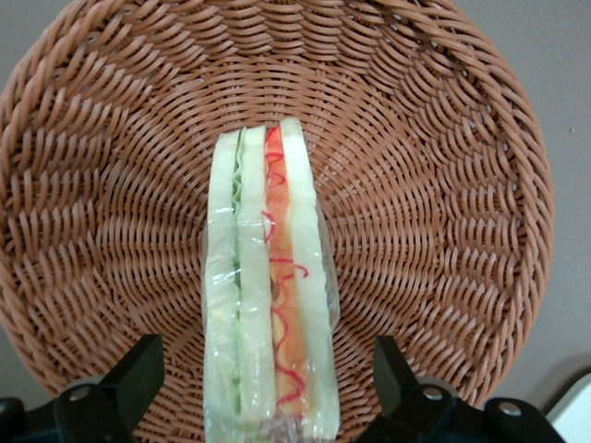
Judging by depth only, is the point at (x=0, y=174) nearer to the viewer than the sandwich? True or false?
False.

Estimate how far from the lens the point at (x=571, y=35) is. Use a full sentence.
In this image, the depth of the point at (x=571, y=35) is roughly 217 millimetres.

